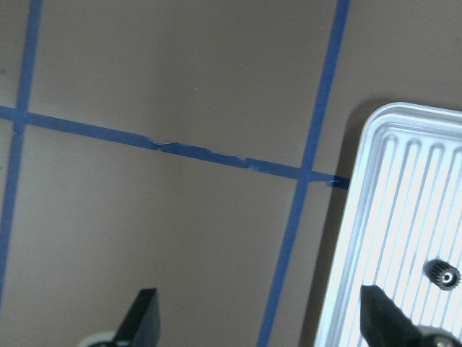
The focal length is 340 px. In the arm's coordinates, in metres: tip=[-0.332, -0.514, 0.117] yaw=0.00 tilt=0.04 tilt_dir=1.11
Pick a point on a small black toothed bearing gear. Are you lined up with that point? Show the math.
Small black toothed bearing gear: at (440, 272)
Going straight down, the gripper lands at: (244, 230)
Offset right in the image ~ 0.164 m
Offset up in the image ~ -0.038 m
Image right, in the arm's axes = (cos(yaw), sin(yaw)) = (cos(0.00), sin(0.00)) = (1.000, 0.000)
Image up, in the arm's axes = (-sin(yaw), cos(yaw)) = (0.000, 1.000)
Move = offset right * image right + offset up * image up = 0.164 * (1.000, 0.000) + (-0.038) * (0.000, 1.000) = (0.164, -0.038) m
Target = tip + move = (-0.332, -0.514) + (0.164, -0.038) = (-0.168, -0.552) m
Distance to move = sqrt(0.164**2 + (-0.038)**2) = 0.168 m
Lined up (within 0.02 m)? 0.168 >= 0.02, so no
